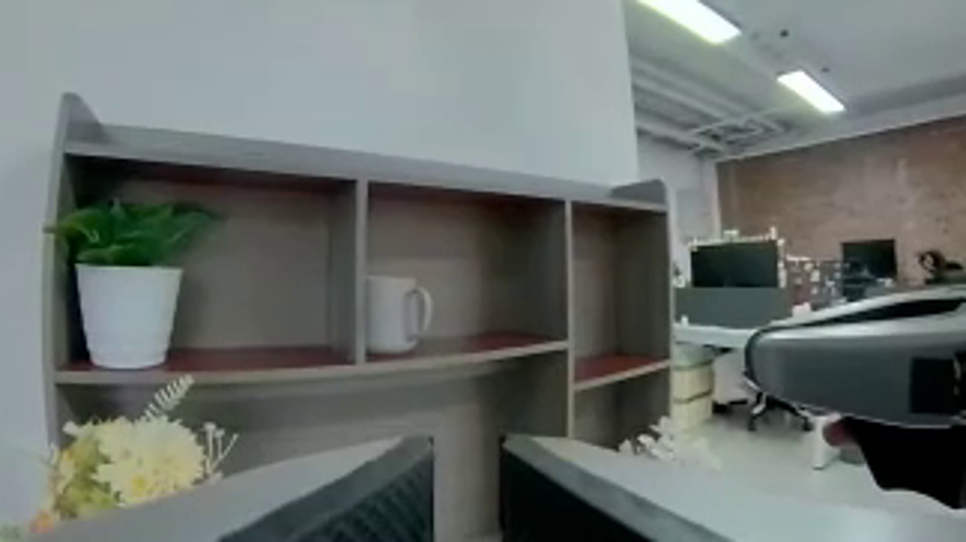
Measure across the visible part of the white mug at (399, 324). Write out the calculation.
True size ≈ 8.8 cm
Endpoints: (399, 276), (399, 351)
Apparent size = 351 - 276 = 75 px
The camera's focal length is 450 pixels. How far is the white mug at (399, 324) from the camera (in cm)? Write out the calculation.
Distance from the camera = focal length * true size / apparent size = 450 * 8.8 / 75 = 52.8 cm
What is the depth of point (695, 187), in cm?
484.4
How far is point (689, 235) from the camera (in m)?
4.70
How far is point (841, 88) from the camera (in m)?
3.63
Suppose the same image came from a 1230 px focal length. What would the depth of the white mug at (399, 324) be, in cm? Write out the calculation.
Distance from the camera = focal length * true size / apparent size = 1230 * 8.8 / 75 = 144.3 cm
